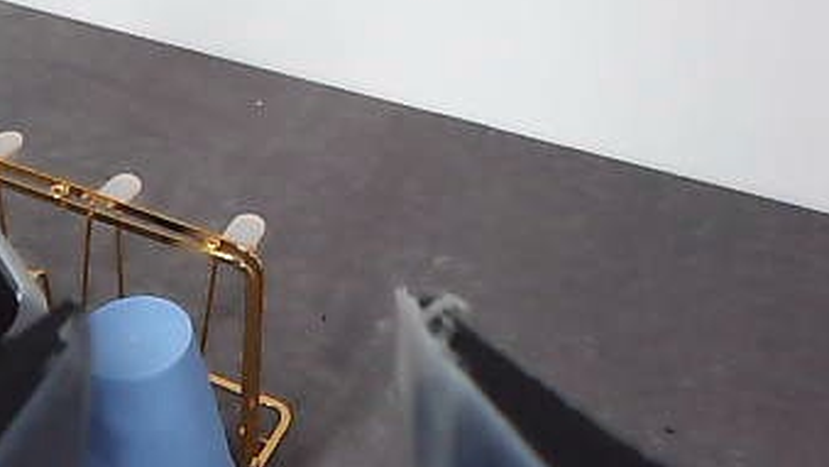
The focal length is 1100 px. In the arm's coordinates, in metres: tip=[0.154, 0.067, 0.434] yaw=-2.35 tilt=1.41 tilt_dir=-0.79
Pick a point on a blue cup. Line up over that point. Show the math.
Blue cup: pixel (157, 458)
Going straight down, the gripper lands: below the picture
Error right in the picture ≈ -0.023 m
Error up in the picture ≈ 0.257 m
Picture right, in the arm's axes = (cos(yaw), sin(yaw)) = (cos(-2.35), sin(-2.35)) = (-0.703, -0.711)
Picture up, in the arm's axes = (-sin(yaw), cos(yaw)) = (0.711, -0.703)
Move = error right * picture right + error up * picture up = -0.023 * (-0.703, -0.711) + 0.257 * (0.711, -0.703) = (0.199, -0.164) m
New position = tip + move = (0.154, 0.067) + (0.199, -0.164) = (0.353, -0.097) m
Length of the move = sqrt(0.199^2 + (-0.164)^2) = 0.258 m
Already lined up (within 0.02 m)? 0.258 >= 0.02, so no
